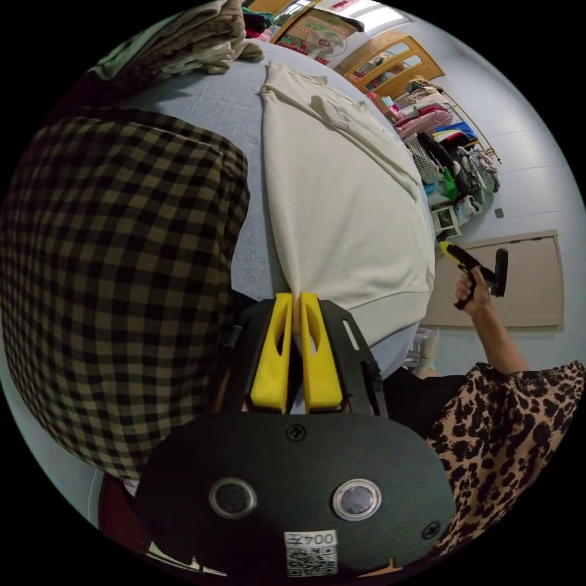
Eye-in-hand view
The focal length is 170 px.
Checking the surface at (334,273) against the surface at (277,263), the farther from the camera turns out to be the surface at (334,273).
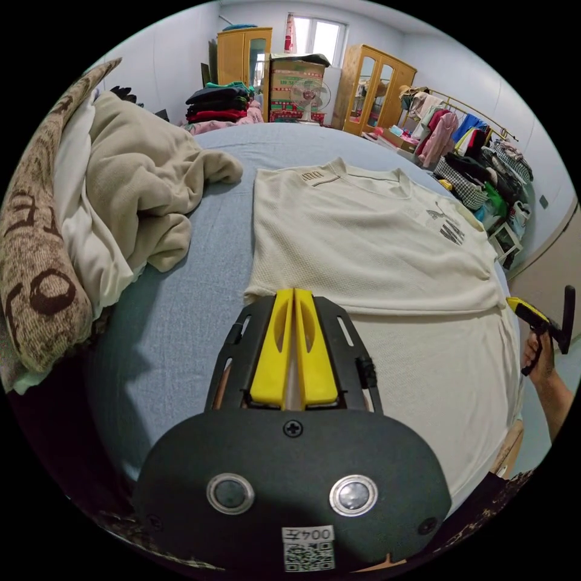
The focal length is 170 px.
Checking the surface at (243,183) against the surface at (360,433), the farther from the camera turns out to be the surface at (243,183).
